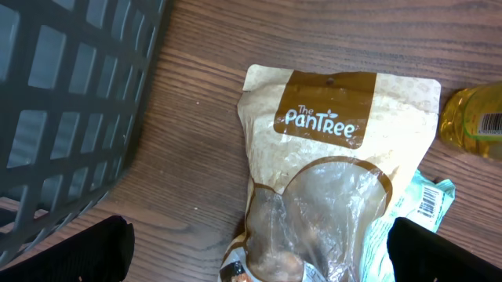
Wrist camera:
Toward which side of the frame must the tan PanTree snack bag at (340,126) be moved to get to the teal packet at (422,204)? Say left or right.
right
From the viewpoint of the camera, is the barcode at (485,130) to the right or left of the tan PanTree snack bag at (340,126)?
right
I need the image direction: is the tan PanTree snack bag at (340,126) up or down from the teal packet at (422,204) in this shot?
up
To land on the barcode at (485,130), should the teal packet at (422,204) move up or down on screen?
up
